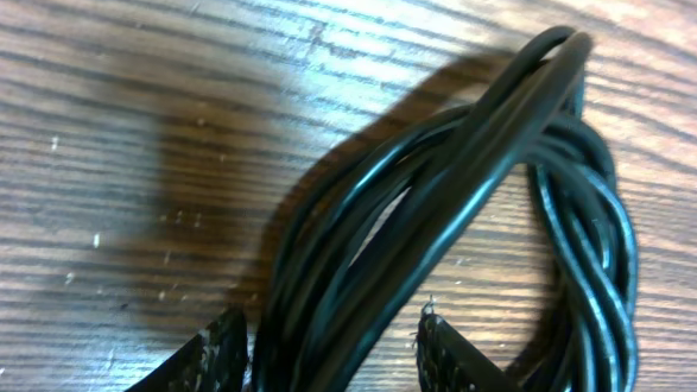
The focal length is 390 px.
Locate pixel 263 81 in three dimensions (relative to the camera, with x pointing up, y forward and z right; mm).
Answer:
(27, 90, -20)

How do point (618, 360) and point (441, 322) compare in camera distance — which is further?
point (618, 360)

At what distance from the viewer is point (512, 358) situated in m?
0.127

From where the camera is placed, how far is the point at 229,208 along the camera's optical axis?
9.3 centimetres

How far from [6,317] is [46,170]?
36 millimetres

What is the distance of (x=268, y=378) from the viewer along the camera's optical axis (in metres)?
0.096

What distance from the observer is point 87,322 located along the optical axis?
0.090m

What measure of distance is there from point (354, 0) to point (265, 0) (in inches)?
0.82

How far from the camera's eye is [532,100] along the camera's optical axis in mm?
81

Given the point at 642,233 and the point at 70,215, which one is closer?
the point at 70,215

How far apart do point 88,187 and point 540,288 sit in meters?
0.130

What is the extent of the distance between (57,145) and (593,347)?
0.151 m

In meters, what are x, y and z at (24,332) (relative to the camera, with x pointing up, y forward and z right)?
(-0.032, 0.087, -0.075)

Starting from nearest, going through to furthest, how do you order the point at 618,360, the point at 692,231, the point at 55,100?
the point at 55,100 < the point at 618,360 < the point at 692,231

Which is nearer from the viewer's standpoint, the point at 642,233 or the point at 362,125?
the point at 362,125

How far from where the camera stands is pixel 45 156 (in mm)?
81

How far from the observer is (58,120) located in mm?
80

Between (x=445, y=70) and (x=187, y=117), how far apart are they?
0.065 metres

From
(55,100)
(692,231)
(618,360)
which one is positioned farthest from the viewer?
(692,231)

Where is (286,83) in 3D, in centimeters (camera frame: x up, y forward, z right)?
(2.7, 9.1, -1.5)

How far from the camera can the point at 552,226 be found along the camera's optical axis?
112 mm

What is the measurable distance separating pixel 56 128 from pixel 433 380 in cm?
9.8

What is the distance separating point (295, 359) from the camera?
0.093 m
